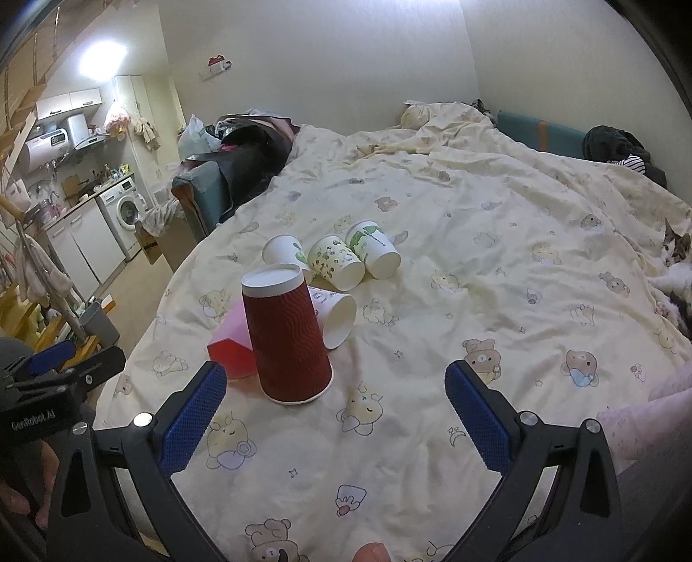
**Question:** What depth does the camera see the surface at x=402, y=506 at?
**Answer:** It's about 16.1 centimetres away.

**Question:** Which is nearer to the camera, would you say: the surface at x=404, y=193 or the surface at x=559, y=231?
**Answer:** It looks like the surface at x=559, y=231 is nearer.

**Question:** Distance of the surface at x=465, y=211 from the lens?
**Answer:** Somewhere near 50.5 centimetres.

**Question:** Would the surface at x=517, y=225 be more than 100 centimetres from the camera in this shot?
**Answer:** No.

